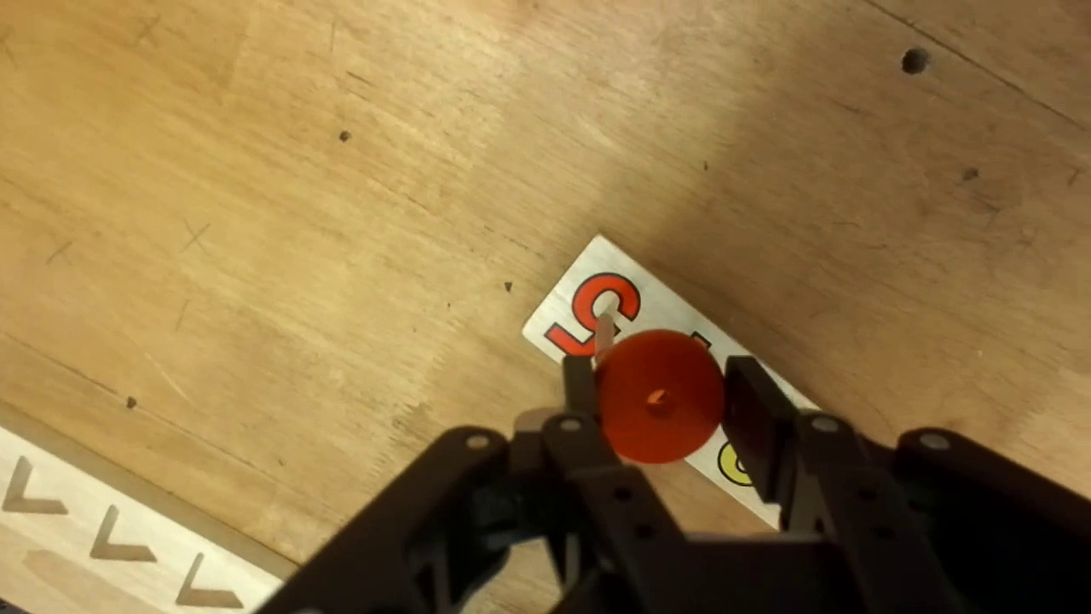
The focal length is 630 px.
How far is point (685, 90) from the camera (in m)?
0.244
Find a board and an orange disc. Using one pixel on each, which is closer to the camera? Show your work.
Board: at (603, 286), depth ≈ 26.3 cm
Orange disc: at (657, 373), depth ≈ 16.3 cm
Compare the depths: 16.3 < 26.3
Answer: orange disc
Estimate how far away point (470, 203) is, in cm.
26.3
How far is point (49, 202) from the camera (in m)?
0.280
